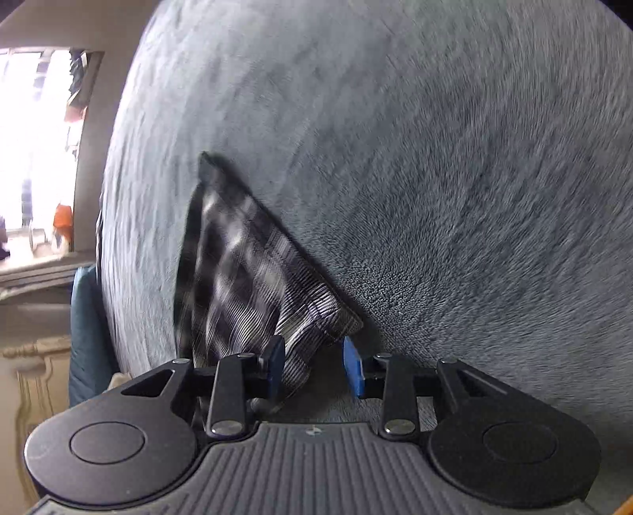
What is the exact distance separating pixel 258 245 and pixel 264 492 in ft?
0.61

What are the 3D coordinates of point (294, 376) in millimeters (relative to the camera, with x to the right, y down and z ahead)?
(-16, 66, 183)

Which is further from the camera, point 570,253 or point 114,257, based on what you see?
point 114,257

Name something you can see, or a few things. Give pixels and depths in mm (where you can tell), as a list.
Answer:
- bright window [35,138]
- teal pillow [85,337]: 943 mm
- cloth [316,329]: 170 mm

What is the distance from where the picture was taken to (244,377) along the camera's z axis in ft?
0.26

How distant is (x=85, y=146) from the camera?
4.041 feet

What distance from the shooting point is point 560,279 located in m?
0.09

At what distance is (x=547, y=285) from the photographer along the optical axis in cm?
9.8

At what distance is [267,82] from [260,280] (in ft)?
0.53

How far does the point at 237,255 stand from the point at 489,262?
0.602 ft

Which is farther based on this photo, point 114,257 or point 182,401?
point 114,257

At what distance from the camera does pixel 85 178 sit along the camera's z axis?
133.8 centimetres

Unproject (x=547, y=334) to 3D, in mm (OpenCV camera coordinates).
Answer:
(100, 26, 98)

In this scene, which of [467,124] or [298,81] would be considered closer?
[467,124]

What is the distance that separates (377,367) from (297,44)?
8.90 inches

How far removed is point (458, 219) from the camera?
0.12 metres

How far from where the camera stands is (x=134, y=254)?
0.52 m

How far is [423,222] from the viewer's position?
0.446 feet
